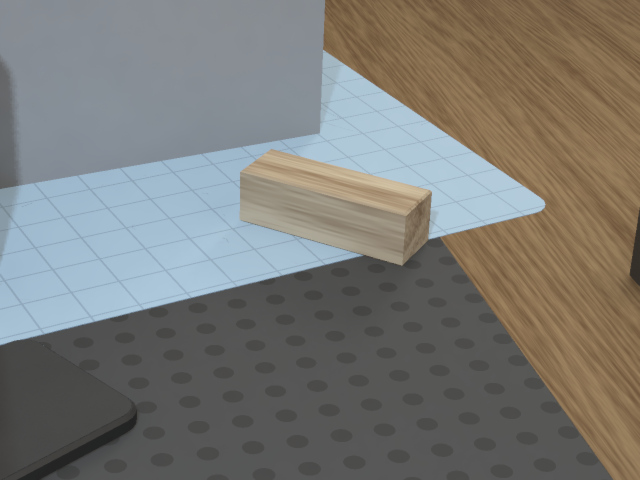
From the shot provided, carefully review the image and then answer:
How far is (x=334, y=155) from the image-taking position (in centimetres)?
80.7

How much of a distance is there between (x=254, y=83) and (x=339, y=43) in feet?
8.04

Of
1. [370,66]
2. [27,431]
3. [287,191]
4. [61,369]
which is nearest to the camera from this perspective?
[27,431]

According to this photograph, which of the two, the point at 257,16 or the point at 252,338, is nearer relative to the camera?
the point at 252,338

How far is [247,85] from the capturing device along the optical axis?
0.80 meters

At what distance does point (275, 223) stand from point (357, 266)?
0.05 m

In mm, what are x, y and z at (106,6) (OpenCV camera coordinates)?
(-104, -114, 740)

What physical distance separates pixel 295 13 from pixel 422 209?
146 mm

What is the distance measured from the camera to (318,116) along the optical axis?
0.82m

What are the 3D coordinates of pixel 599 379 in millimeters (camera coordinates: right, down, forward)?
(390, 195, 2122)

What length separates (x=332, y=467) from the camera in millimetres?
567

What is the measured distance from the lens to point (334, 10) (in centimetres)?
340.3

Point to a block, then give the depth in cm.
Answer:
[335,206], 70.6 cm

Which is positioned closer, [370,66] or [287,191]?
[287,191]

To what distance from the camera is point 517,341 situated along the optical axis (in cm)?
220.2

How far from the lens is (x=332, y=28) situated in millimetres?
3303

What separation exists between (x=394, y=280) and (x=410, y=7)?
280.5 centimetres

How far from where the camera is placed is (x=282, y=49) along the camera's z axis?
796mm
